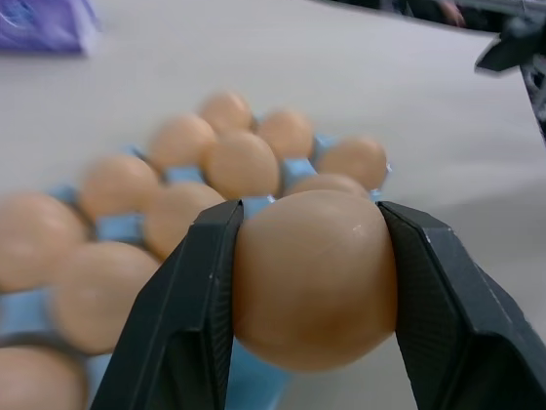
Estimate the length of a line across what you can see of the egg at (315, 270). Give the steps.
True size ≈ 4.1 cm
Opposite edges: (315, 189), (315, 371)
Apparent size = 371 - 189 = 182 px
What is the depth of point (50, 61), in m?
0.411
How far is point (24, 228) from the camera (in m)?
0.150
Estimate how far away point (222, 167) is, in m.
0.196
